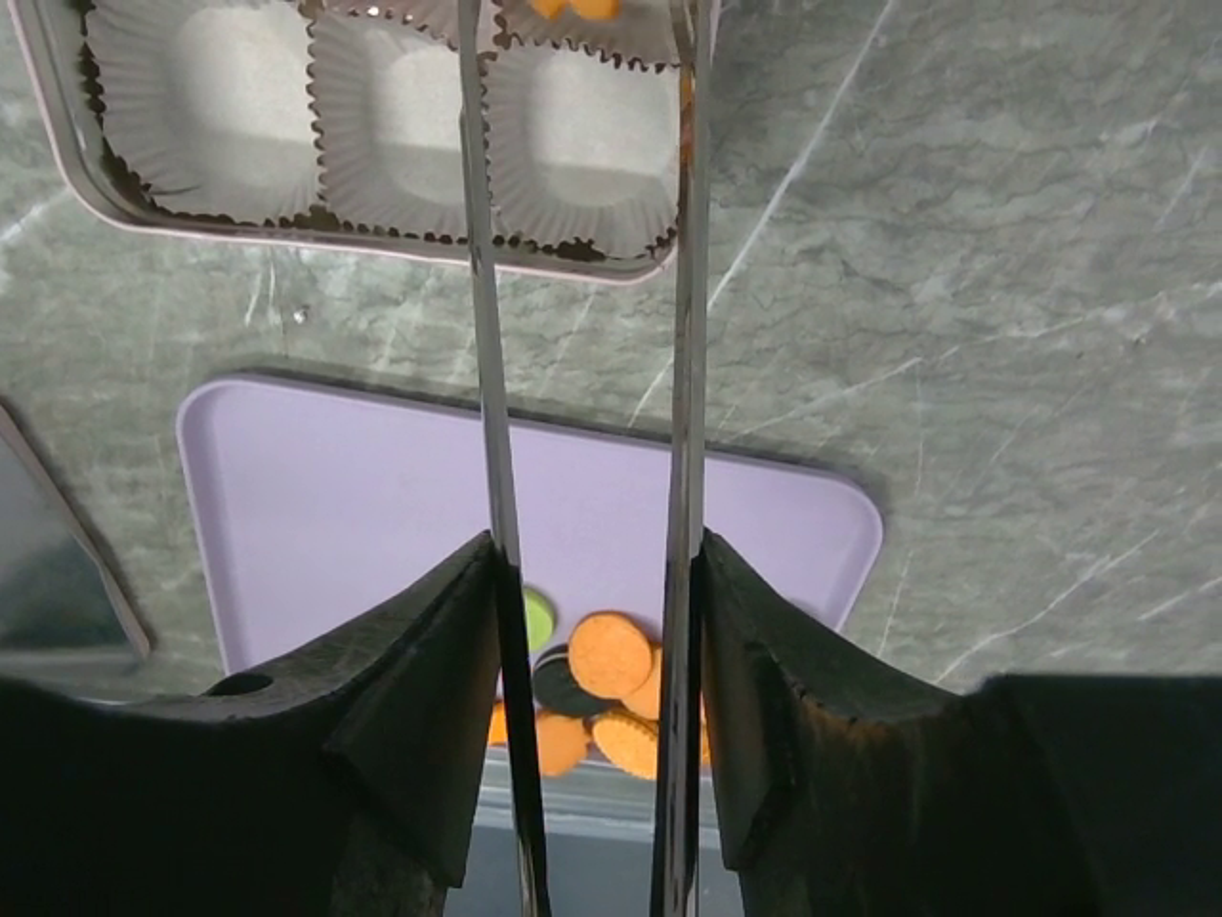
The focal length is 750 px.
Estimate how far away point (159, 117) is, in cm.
23.9
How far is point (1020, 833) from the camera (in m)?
0.033
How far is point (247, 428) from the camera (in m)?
0.325
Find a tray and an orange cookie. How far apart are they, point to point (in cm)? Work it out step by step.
Tray: pixel (333, 495), depth ≈ 34.3 cm
Orange cookie: pixel (608, 648), depth ≈ 37.0 cm
Gap across the image ≈ 14.7 cm
Depth gap = 37.0 − 34.3 = 2.7 cm
Total distance = √(gap across the image² + depth gap²) = √(14.7² + 2.7²) = 14.9 cm
